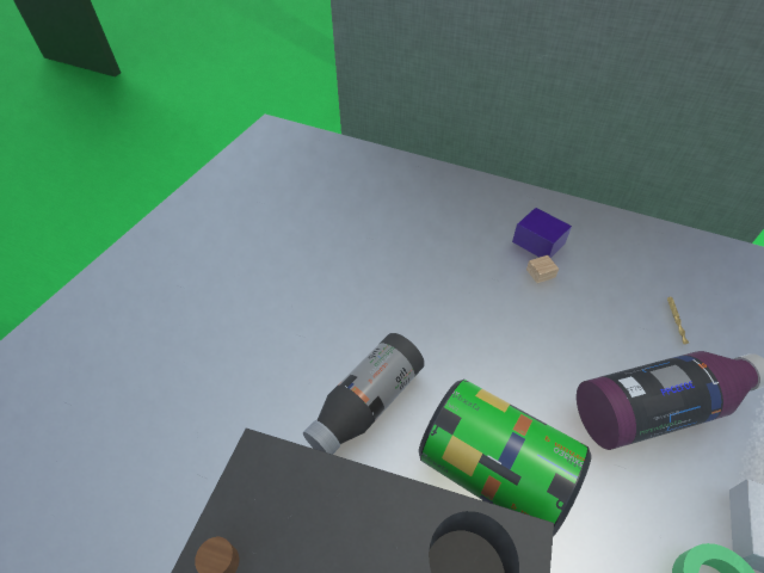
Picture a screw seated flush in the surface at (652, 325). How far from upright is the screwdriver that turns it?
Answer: 0 degrees
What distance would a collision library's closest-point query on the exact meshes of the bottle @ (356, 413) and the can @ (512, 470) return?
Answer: 40 millimeters
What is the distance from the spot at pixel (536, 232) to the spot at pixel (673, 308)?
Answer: 159 millimeters
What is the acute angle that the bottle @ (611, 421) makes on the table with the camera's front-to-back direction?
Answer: 75 degrees
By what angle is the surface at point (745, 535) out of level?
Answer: 89 degrees
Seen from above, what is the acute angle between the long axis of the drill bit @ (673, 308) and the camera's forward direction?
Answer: 6 degrees
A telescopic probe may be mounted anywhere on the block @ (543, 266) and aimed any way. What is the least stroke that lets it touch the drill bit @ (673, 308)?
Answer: 115 millimeters
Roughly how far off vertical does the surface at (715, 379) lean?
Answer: 75 degrees
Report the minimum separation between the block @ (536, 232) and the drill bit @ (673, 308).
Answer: 121 millimeters
